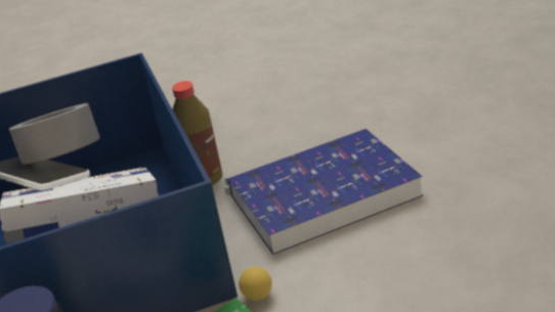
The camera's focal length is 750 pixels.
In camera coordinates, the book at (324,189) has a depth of 101 centimeters.
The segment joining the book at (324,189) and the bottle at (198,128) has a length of 20 centimeters.
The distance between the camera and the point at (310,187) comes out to 102 centimeters.
